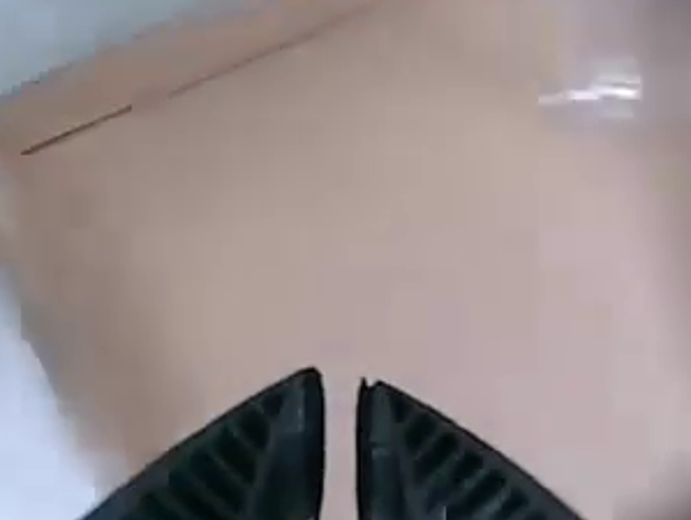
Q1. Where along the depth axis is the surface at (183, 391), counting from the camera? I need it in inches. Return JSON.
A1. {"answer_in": 8.3}

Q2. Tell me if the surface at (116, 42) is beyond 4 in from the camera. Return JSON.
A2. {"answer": true}

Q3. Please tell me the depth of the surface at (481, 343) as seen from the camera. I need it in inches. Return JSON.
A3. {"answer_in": 8.9}

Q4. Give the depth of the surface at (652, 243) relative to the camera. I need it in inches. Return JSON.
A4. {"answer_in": 9.2}

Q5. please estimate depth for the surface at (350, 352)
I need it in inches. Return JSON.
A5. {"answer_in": 8.6}

